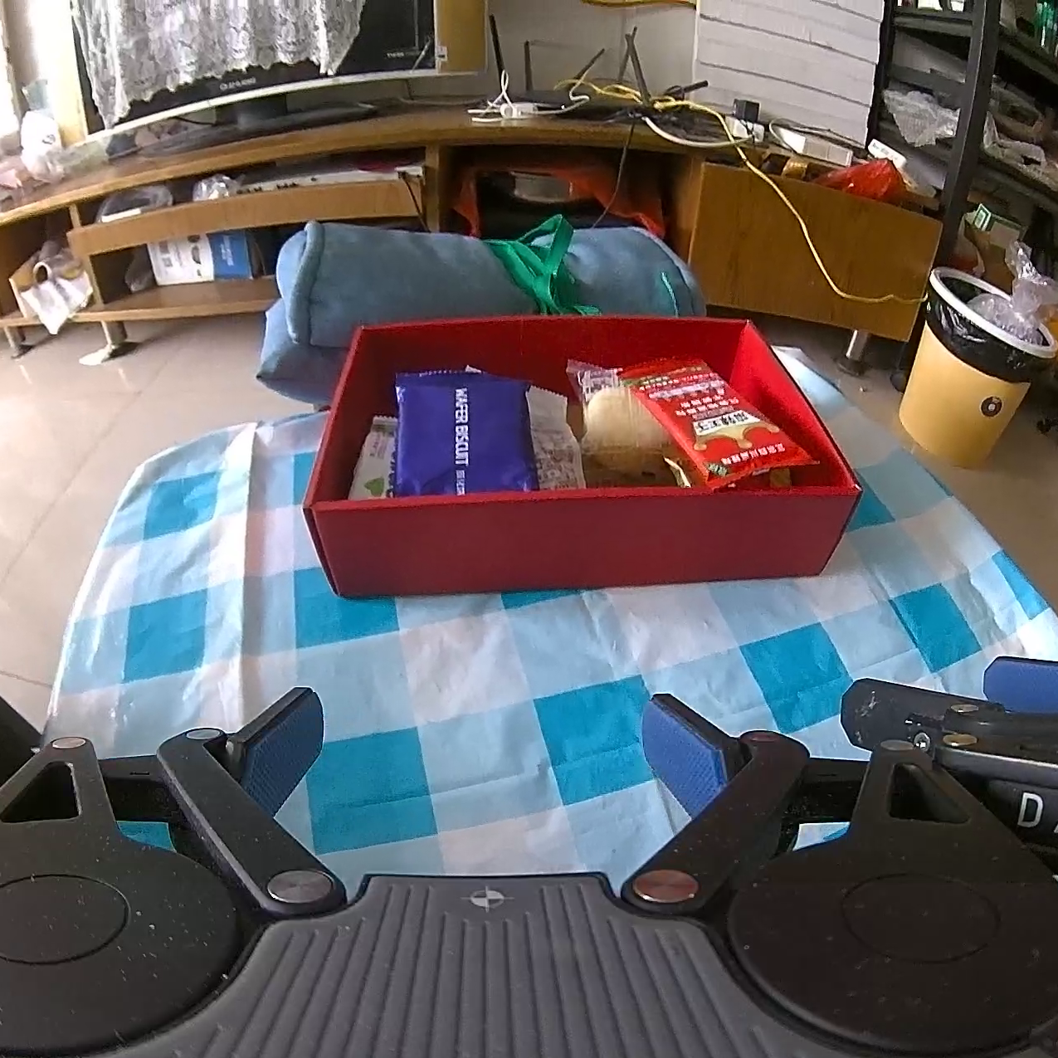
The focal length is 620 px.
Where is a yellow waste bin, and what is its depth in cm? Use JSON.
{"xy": [977, 372], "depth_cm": 71.1}
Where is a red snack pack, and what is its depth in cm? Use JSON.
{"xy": [716, 417], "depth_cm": 31.8}
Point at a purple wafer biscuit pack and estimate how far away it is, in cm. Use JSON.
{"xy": [463, 431], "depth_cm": 32.3}
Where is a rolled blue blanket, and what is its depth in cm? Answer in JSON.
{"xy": [470, 275], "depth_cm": 45.7}
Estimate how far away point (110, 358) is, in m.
1.092
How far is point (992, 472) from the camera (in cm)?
84.3
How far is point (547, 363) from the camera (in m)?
0.423
